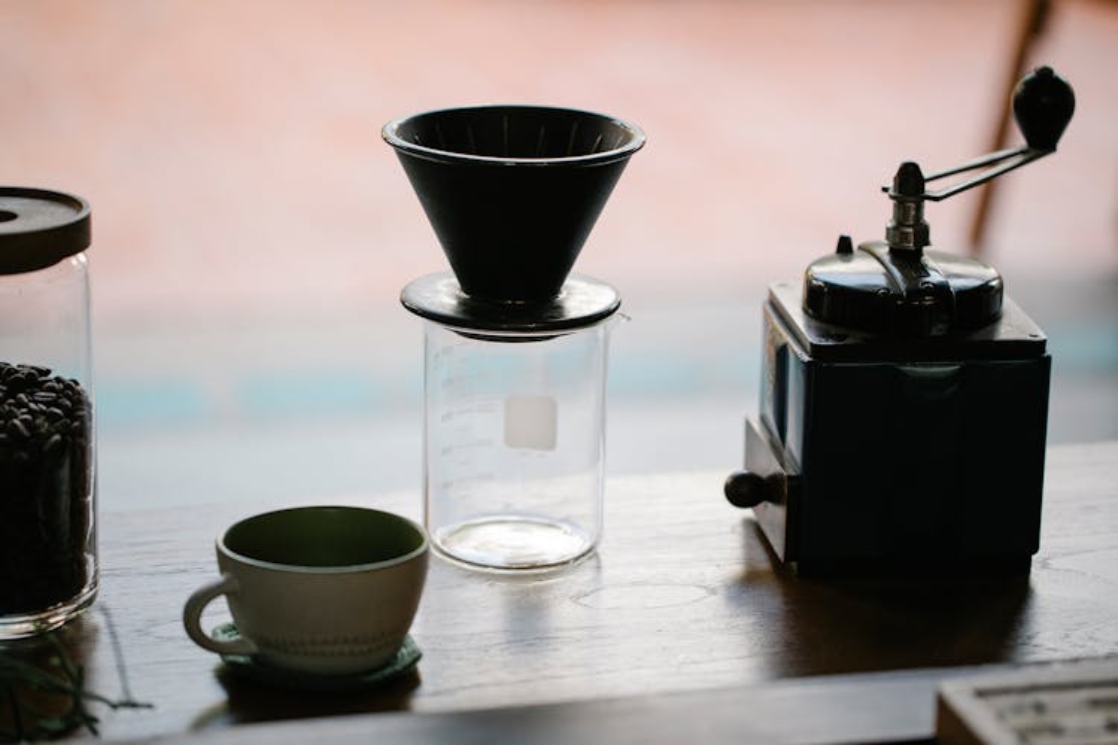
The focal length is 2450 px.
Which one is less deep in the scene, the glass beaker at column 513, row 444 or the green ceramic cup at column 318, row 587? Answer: green ceramic cup
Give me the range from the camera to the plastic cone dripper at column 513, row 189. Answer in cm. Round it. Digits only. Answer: 112
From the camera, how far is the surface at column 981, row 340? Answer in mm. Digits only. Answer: 1158
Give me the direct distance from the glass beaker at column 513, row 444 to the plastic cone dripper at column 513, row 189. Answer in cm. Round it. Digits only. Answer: 17
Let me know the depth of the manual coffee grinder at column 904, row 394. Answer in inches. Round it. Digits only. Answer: 45
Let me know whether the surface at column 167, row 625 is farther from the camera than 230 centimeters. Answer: No
